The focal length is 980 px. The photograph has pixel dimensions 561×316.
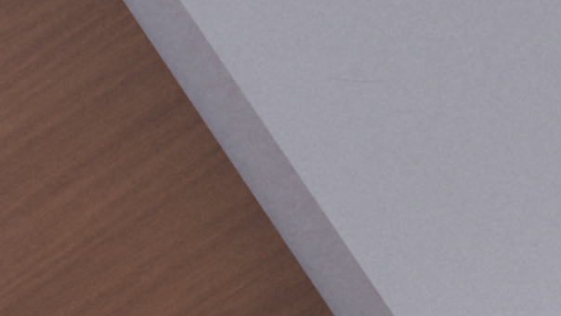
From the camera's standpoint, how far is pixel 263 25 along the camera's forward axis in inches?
8.83

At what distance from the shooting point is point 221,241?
45.7 cm

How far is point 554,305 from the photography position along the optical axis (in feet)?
0.706

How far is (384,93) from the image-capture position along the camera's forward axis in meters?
0.222

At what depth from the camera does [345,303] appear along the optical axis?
33.7 centimetres

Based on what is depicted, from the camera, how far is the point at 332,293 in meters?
0.368

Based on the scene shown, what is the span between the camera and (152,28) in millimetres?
391

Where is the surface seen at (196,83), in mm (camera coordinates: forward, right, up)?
(350, -30, 26)

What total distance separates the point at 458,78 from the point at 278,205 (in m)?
0.136

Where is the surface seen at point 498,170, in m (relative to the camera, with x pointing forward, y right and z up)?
(0.220, 0.049, -0.003)

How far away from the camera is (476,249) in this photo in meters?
0.217

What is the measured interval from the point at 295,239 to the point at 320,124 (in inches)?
6.11

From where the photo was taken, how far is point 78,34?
471mm

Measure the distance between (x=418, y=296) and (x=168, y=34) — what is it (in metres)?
0.151

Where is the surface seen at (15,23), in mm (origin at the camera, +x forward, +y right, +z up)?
(472, -126, 64)
